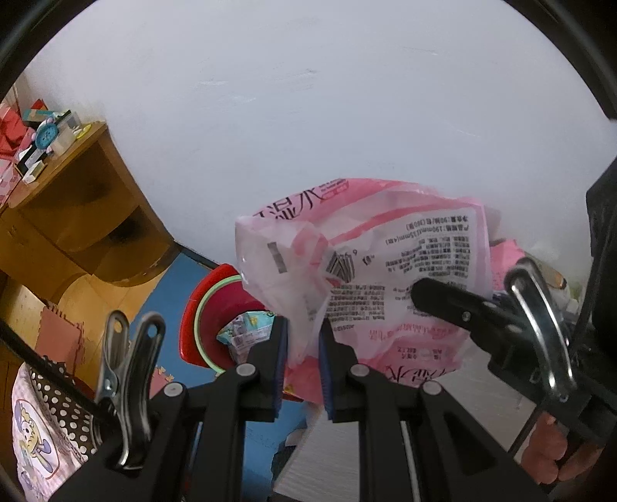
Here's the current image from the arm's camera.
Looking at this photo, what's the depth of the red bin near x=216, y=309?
60.4 cm
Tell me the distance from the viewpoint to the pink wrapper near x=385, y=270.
11.6 cm
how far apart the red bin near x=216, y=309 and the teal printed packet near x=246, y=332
10.6 cm
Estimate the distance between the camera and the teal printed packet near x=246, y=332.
62.1 cm
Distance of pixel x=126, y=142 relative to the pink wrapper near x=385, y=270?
77.1 cm
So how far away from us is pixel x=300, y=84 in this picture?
23.7 cm
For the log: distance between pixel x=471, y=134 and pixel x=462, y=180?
7.1 cm
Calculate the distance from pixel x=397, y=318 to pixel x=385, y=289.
1.9 cm
